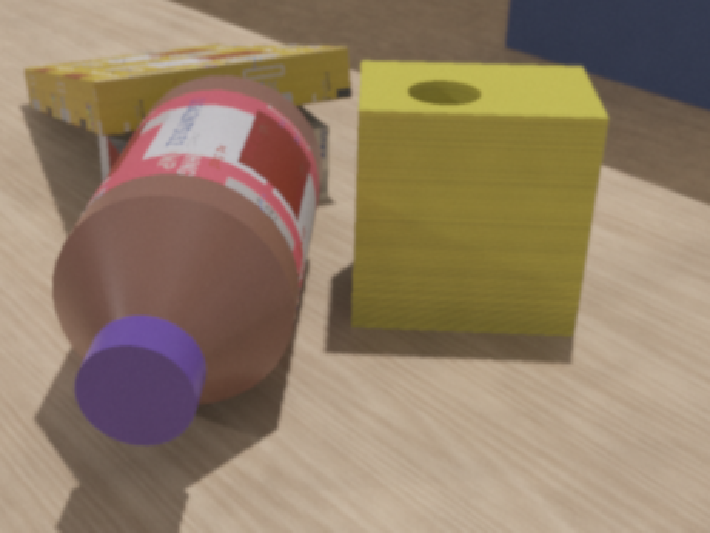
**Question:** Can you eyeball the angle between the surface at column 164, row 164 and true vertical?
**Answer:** 82°

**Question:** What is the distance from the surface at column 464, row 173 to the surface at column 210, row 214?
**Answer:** 8.5 cm

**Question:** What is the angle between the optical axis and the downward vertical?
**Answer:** 61°

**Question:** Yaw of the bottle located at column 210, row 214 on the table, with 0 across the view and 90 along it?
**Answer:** 87°

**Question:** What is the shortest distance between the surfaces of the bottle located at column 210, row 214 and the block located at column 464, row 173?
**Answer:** 1.3 cm

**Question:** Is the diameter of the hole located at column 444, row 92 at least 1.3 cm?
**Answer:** Yes

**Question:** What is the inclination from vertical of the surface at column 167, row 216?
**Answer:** 52°

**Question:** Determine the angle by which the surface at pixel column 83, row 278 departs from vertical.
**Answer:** 27°

